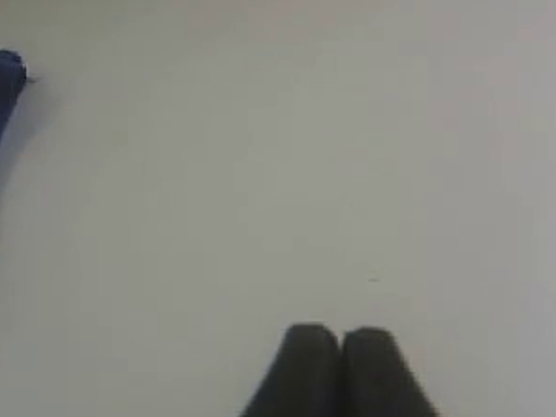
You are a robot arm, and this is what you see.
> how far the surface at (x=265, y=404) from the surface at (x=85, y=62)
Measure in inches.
17.5
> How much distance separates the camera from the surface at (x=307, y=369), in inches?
4.1
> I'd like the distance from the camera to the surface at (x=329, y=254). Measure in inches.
14.8
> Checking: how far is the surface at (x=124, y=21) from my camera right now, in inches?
21.8
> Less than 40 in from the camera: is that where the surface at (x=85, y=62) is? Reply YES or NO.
YES
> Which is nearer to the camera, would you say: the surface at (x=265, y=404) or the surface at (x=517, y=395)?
surface at (x=265, y=404)
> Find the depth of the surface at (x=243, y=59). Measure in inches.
20.0
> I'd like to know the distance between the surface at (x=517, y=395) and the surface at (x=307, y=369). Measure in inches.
9.0
